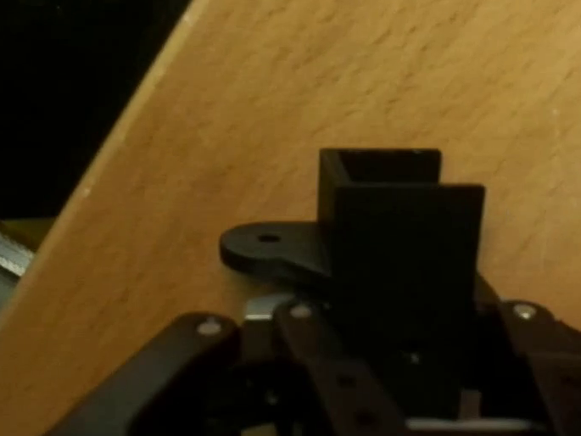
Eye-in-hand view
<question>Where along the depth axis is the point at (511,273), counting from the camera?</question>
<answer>About 17.6 cm.</answer>
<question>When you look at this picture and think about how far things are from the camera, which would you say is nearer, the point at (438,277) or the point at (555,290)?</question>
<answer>The point at (438,277).</answer>
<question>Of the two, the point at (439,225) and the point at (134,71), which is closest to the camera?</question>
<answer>The point at (439,225).</answer>
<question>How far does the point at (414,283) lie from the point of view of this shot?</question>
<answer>About 13.3 cm.</answer>
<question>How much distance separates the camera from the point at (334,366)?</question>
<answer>About 10.2 cm.</answer>
